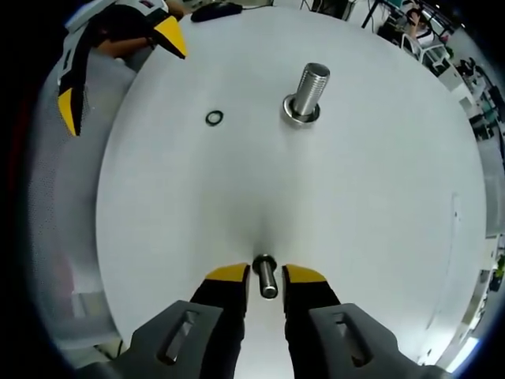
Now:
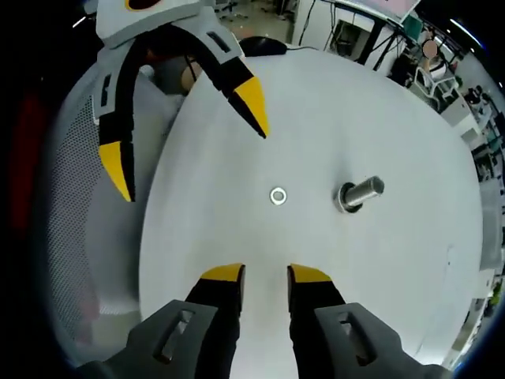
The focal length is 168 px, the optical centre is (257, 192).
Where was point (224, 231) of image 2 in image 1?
[159, 164]
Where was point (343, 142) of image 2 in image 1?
[296, 66]
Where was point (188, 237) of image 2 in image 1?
[129, 177]
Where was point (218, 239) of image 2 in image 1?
[153, 173]
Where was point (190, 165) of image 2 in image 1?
[138, 113]
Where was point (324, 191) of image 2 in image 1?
[271, 108]
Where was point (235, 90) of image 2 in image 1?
[155, 28]
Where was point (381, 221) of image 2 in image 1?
[358, 143]
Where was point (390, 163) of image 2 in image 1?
[361, 86]
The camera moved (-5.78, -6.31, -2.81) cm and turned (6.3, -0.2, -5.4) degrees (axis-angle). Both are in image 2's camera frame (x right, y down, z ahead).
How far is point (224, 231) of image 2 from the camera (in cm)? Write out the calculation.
In image 1: (159, 164)
Lens distortion: too large to triangulate
Estimated depth ≈ 17.5 cm
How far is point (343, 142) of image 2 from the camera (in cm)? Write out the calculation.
In image 1: (296, 66)
Lens distortion: too large to triangulate
Estimated depth ≈ 20.6 cm
